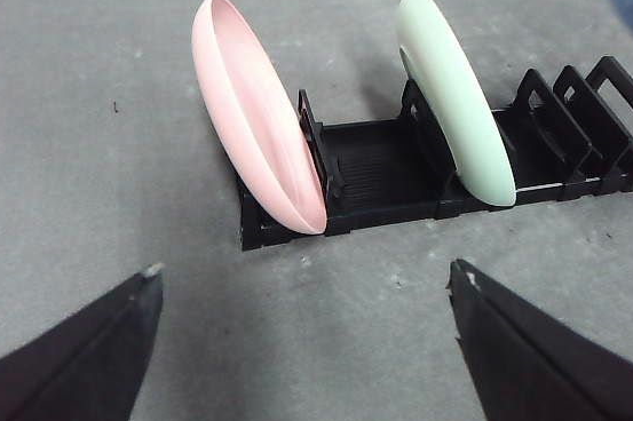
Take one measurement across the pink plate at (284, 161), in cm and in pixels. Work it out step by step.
Actual size ~ 16.9 cm
Edges: (201, 6), (308, 232)
Apparent size = sqrt((308 - 201)**2 + (232 - 6)**2) = 250 px
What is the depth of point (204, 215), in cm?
46.0
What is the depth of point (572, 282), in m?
0.453
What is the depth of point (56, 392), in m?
0.080
